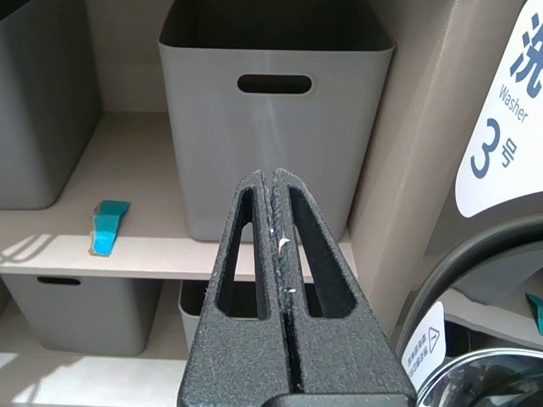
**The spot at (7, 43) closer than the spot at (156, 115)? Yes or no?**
yes

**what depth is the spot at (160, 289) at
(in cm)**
100.8

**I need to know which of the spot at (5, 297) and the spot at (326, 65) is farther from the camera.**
spot at (5, 297)

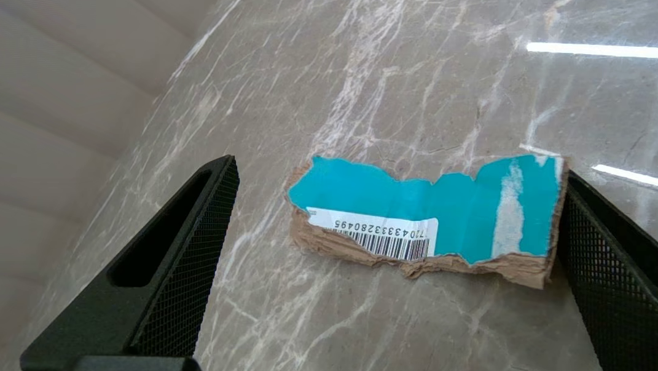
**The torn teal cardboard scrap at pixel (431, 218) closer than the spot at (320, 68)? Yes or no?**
yes

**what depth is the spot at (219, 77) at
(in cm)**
39.5

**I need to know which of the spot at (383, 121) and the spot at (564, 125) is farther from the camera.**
spot at (383, 121)

